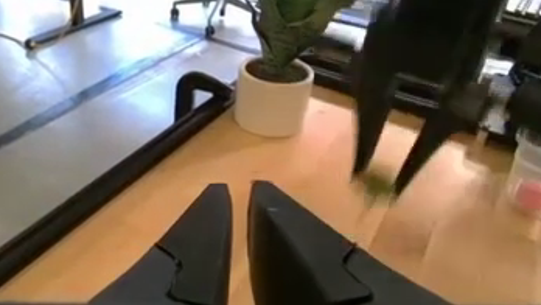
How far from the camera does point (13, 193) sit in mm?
1665

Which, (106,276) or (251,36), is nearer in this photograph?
(106,276)

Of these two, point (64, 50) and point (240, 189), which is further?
point (64, 50)

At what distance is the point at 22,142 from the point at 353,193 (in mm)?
1719

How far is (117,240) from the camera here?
459 millimetres

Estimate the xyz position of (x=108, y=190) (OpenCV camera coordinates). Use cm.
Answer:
(-16.5, 3.9, 49.6)

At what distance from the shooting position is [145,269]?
67 mm

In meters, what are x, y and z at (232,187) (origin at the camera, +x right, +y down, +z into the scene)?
(-0.043, 0.038, 0.551)

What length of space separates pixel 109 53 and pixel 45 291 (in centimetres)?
247.3

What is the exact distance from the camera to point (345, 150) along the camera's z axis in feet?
2.13

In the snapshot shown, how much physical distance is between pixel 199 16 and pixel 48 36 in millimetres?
1036

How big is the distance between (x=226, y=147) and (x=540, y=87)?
36.8 centimetres

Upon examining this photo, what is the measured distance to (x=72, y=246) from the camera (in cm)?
44.1

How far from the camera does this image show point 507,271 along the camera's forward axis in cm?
51.2

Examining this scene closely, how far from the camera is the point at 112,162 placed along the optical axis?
189.6cm

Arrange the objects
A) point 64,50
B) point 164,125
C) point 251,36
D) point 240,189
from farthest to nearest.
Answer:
point 251,36 > point 64,50 > point 164,125 > point 240,189

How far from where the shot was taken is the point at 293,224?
8.5cm

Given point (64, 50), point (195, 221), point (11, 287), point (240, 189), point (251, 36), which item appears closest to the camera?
point (195, 221)

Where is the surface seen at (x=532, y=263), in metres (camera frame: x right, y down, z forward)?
(0.245, 0.104, 0.526)

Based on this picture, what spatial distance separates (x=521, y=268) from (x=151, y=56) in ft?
8.02

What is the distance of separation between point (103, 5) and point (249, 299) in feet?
10.41

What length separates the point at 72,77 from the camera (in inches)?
94.38
